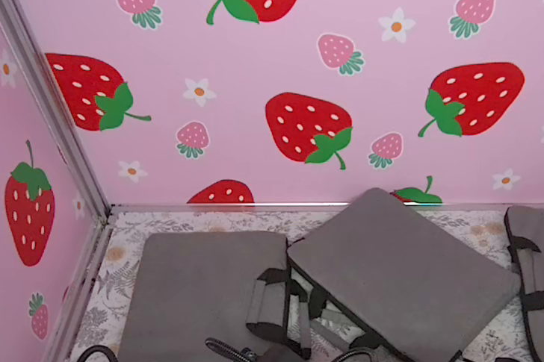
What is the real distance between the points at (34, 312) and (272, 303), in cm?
44.0
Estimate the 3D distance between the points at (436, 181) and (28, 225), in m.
0.83
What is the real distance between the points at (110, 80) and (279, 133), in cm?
33.3
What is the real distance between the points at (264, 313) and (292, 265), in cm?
12.4
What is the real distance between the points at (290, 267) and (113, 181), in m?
0.45
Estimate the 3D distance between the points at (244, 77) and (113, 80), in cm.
24.6
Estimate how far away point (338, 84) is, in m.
1.04
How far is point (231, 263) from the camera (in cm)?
109.4
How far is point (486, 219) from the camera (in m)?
1.22
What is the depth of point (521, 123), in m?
1.10
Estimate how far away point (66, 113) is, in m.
1.07
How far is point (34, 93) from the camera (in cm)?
100.2
